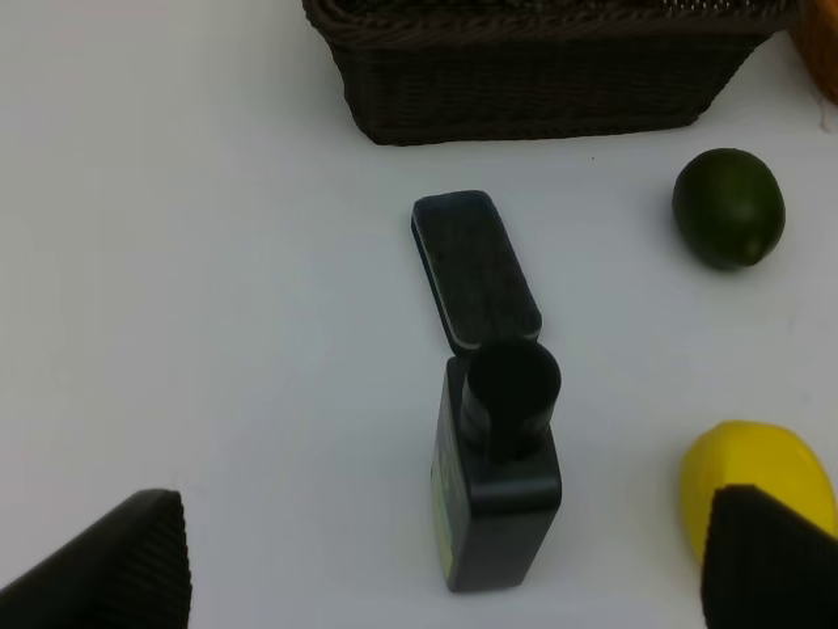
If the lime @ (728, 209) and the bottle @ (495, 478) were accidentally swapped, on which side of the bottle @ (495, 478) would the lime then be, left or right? left
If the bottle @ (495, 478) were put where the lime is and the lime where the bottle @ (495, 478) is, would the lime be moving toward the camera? yes
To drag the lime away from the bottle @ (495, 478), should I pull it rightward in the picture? yes
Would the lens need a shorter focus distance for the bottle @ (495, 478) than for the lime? yes
